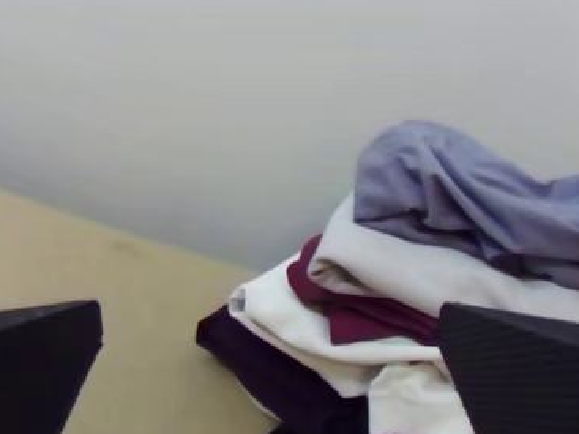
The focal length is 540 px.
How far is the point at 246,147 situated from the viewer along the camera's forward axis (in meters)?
0.60

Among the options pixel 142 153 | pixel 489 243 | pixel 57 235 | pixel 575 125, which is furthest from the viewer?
pixel 575 125

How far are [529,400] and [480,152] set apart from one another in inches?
12.12

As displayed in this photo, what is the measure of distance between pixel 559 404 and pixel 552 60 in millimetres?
672

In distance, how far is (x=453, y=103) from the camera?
2.032 feet

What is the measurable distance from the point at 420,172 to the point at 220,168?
35.7 centimetres

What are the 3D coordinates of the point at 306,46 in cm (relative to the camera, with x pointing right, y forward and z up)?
(2.0, 57.6, 18.7)

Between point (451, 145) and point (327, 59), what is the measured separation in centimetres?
28.2

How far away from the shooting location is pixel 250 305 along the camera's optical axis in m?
0.30

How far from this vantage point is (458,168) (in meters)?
0.29

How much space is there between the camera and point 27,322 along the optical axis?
0.08m

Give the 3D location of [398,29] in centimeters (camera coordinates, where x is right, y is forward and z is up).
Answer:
(12.5, 58.4, 21.2)

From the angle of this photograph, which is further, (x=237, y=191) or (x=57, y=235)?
(x=237, y=191)

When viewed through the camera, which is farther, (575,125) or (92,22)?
(575,125)

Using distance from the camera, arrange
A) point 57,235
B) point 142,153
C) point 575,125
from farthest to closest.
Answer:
point 575,125 > point 142,153 > point 57,235

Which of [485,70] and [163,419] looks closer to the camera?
[163,419]

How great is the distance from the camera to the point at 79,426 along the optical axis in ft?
0.86

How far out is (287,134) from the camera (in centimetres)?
60.4

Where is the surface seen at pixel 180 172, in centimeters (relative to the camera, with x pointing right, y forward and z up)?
(-12.2, 60.0, 4.9)

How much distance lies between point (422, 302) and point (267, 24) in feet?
1.34

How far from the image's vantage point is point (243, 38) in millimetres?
564

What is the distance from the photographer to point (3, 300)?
34.1 centimetres

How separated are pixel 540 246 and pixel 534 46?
1.534 feet
